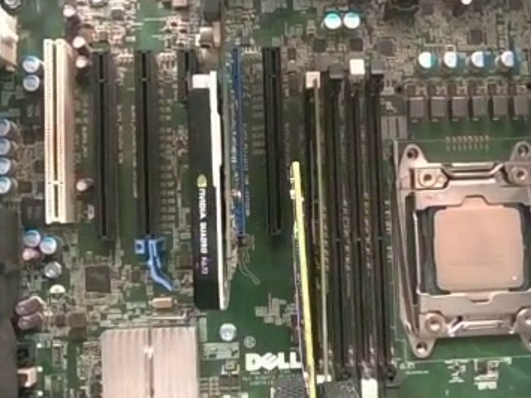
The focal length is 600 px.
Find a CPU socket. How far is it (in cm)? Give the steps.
Location: (473, 246)
Edges: (469, 163), (480, 335)
Apparent size = √((480 − 469)² + (335 − 163)²) = 172 px
True size ≈ 8.3 cm
Depth = focal length × true size ÷ apparent size = 600 × 8.3 ÷ 172 = 29.0 cm
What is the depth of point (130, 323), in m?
0.282
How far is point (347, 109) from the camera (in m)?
0.288
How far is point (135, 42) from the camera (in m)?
0.290
